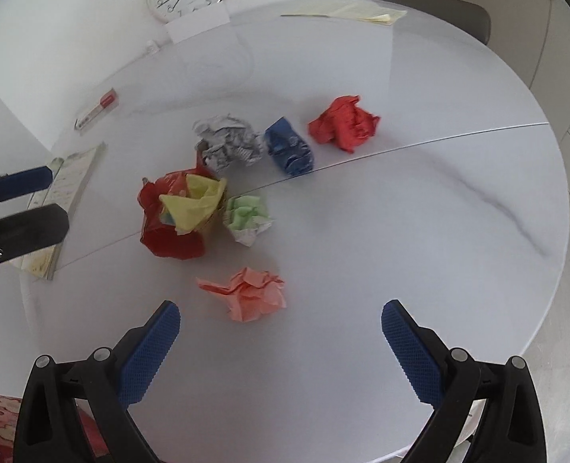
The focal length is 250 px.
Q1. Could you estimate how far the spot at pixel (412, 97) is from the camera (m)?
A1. Close to 0.24 meters.

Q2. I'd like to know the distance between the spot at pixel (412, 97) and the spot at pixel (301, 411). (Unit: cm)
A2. Around 34 centimeters.

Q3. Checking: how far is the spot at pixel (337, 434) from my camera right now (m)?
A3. Estimated at 0.12 meters.

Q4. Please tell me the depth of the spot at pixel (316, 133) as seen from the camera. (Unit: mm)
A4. About 214 millimeters.

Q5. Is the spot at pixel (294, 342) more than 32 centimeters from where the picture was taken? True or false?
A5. False.

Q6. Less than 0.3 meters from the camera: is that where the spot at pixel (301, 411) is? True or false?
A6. True.

